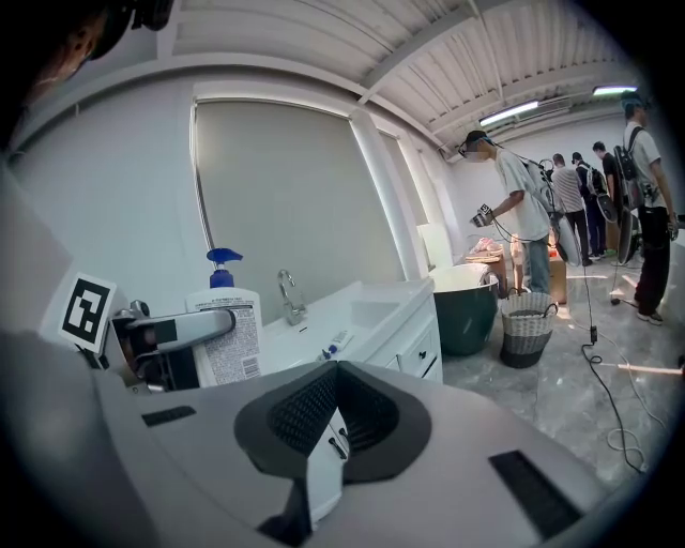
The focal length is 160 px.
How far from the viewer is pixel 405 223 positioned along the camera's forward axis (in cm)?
146.9

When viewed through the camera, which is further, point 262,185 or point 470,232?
point 470,232

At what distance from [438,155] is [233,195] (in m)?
3.687

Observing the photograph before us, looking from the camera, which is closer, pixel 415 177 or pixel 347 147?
pixel 347 147

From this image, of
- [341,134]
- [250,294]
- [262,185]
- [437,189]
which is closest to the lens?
[250,294]

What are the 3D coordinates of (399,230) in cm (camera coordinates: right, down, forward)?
(57.4, -43.9, 153.0)

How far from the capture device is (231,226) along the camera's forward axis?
76.8cm

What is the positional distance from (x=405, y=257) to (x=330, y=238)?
33.95 inches

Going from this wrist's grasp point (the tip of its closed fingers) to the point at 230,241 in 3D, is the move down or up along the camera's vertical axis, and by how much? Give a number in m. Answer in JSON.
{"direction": "up", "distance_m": 0.232}

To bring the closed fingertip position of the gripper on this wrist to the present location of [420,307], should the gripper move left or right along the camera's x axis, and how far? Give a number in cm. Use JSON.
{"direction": "right", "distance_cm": 30.7}

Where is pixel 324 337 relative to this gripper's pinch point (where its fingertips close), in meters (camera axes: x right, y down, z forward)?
(-0.072, 0.235, 0.601)

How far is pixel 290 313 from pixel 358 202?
3.580 ft

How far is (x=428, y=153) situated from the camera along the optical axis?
224.3 cm

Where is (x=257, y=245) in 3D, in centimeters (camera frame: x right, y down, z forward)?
(-47.7, -16.4, 84.2)

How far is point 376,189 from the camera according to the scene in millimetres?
1507

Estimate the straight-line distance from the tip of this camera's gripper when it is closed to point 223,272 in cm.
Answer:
15.5

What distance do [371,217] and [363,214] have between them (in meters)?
0.107

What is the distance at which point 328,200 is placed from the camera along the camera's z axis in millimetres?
1157

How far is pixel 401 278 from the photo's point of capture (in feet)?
5.272

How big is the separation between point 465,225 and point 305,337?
12.444 ft

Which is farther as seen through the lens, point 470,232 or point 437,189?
point 470,232

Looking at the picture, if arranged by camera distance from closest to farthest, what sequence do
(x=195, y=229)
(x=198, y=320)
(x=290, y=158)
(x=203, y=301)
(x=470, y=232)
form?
(x=198, y=320)
(x=203, y=301)
(x=195, y=229)
(x=290, y=158)
(x=470, y=232)

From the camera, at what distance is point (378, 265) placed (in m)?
1.410

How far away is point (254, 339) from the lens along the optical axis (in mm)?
150

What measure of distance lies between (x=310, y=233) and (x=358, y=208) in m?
0.540

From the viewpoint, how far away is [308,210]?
1.054 meters

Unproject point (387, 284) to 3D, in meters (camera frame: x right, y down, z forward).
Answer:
(0.250, 0.052, 0.864)
